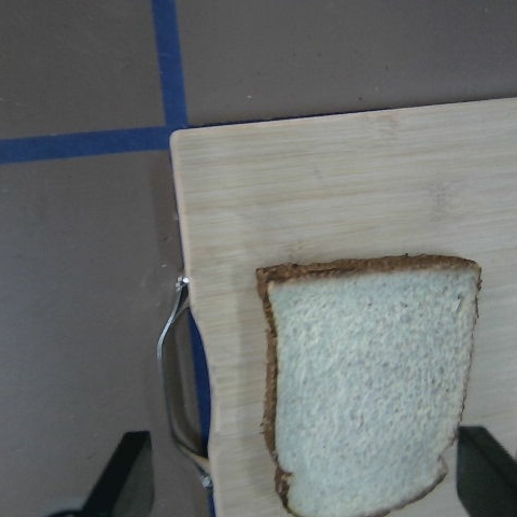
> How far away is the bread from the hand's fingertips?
approx. 4 inches
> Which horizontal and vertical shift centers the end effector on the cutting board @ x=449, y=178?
3 inches right, then 3 inches up
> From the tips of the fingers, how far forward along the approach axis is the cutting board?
approx. 4 inches
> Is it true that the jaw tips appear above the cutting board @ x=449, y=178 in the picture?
no
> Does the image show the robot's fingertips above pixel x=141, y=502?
yes
